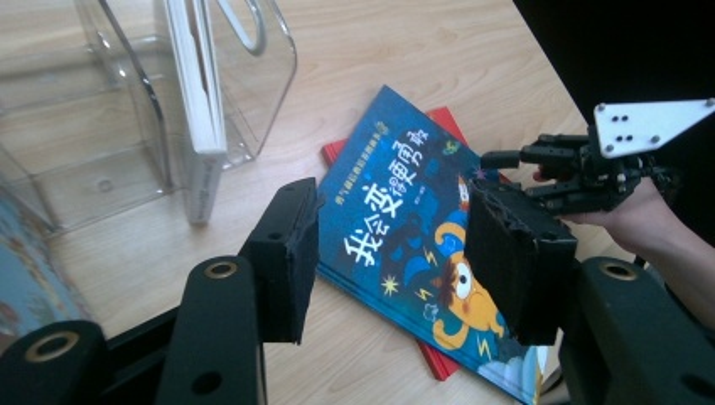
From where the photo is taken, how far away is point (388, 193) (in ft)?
1.179

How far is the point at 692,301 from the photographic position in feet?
1.208

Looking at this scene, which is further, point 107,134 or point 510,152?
point 510,152

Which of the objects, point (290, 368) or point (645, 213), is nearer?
point (290, 368)

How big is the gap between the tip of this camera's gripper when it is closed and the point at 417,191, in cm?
26.7

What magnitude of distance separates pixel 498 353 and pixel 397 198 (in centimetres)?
18.0

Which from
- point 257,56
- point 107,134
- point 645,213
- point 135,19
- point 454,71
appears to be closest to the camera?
point 257,56

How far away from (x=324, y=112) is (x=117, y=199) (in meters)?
0.204

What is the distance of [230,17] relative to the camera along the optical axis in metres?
0.232

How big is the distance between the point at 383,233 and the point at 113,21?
0.249m

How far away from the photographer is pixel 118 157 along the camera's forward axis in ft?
0.948

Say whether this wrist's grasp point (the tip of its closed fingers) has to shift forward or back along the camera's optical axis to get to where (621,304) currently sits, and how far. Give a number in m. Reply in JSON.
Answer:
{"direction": "back", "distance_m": 0.051}

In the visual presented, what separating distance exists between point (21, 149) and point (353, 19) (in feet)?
1.140

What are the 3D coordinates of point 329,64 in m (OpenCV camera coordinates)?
(-0.031, -0.152, 0.403)

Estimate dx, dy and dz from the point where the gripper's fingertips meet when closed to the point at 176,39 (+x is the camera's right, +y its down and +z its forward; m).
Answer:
(-0.107, -0.090, 0.084)

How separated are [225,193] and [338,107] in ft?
0.499

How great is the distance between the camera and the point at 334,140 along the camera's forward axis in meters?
0.376

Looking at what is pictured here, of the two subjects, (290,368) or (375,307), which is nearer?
(290,368)

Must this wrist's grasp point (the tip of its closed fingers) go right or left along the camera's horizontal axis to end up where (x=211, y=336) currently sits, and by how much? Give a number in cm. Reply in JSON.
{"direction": "left", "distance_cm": 3.2}

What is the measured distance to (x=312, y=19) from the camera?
414mm

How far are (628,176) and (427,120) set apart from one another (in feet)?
0.640

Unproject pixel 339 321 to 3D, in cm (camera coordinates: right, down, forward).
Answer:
(-1.5, 10.4, 32.1)

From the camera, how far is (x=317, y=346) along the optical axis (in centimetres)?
30.7

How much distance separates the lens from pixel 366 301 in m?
0.317

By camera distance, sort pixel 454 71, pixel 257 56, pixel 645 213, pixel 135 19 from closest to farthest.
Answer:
1. pixel 257 56
2. pixel 135 19
3. pixel 645 213
4. pixel 454 71

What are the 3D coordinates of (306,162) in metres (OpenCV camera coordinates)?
(-0.050, -0.038, 0.355)

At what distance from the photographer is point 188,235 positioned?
29.3 cm
